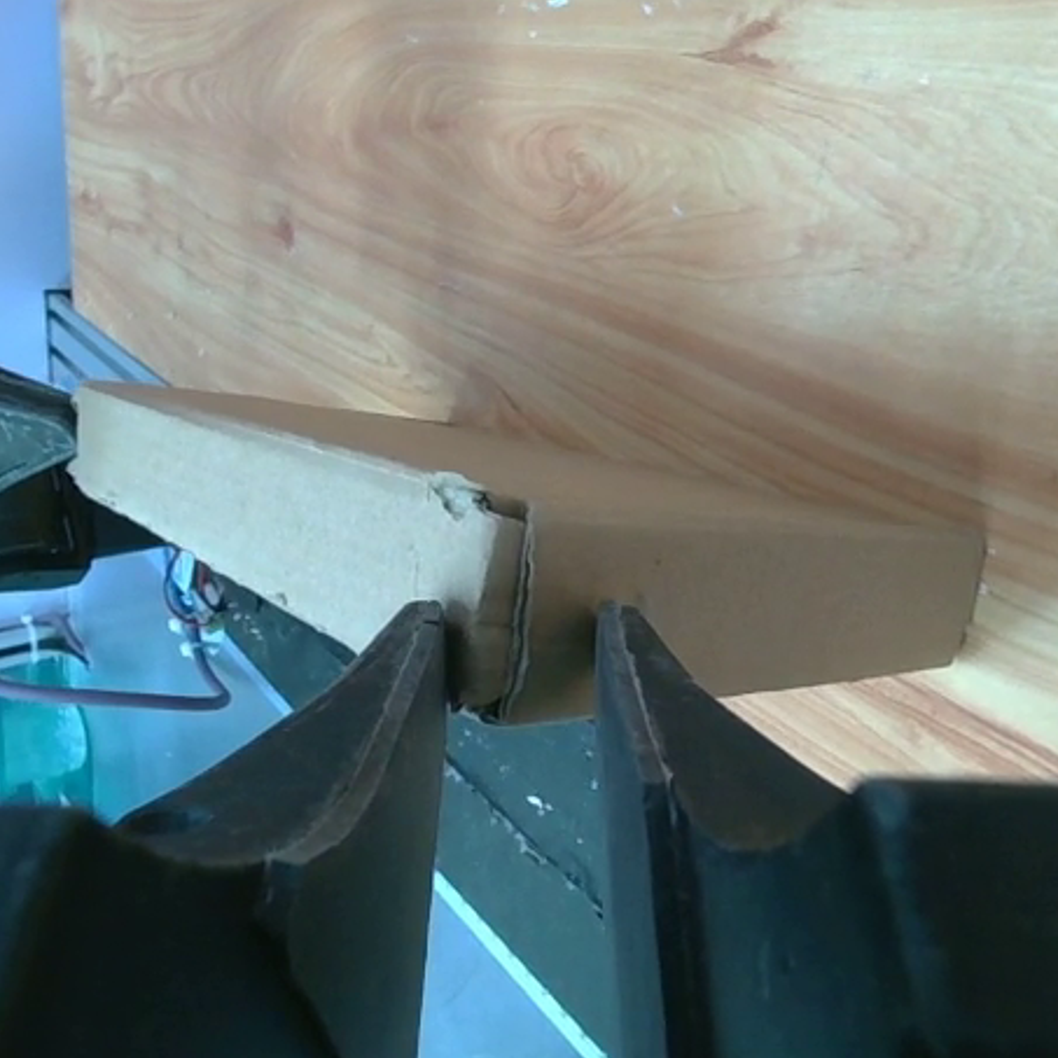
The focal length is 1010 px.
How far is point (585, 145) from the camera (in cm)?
29.4
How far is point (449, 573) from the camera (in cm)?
14.6
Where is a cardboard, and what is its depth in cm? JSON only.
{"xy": [365, 512], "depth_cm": 16.5}
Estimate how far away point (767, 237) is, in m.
0.249
